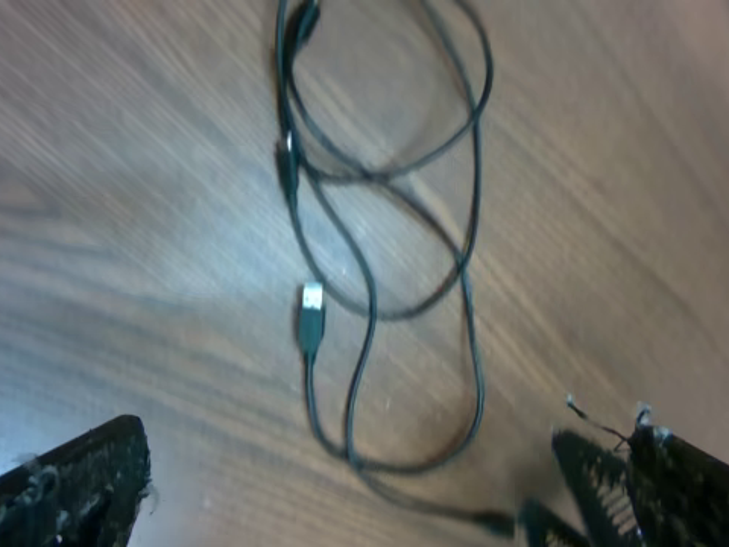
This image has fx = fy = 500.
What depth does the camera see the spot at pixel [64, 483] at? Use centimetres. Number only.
7.5

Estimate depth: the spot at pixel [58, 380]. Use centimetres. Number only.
27.0

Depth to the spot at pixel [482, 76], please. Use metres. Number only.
0.356

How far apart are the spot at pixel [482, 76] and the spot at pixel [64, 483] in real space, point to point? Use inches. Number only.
14.0

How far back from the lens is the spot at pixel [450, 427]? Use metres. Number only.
0.361

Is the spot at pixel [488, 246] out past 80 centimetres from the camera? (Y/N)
N.

